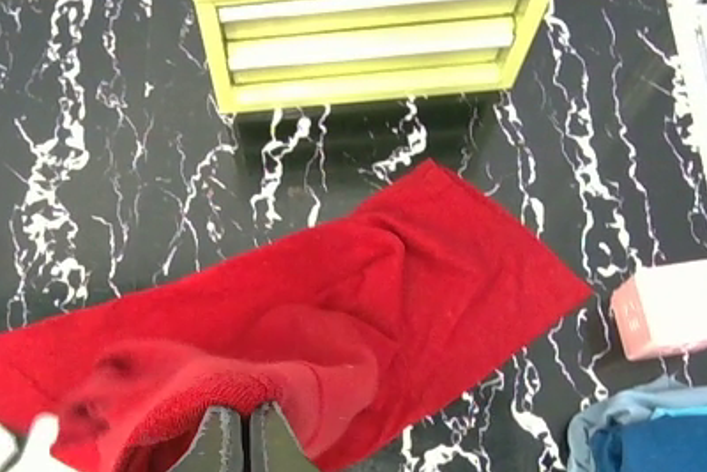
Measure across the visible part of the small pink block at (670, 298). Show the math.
Real size ~ 6.7 cm
Opposite edges: (665, 265), (679, 353)
Size in pixels = sqrt((679 - 665)**2 + (353 - 265)**2) = 89 px
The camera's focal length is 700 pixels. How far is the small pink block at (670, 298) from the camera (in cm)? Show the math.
Depth = focal length * real size / size in pixels = 700 * 6.7 / 89 = 52.7 cm
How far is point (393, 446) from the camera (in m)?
0.565
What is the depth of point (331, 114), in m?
0.655
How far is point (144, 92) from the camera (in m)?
0.679
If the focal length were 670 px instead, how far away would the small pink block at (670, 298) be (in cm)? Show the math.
Depth = focal length * real size / size in pixels = 670 * 6.7 / 89 = 50.4 cm
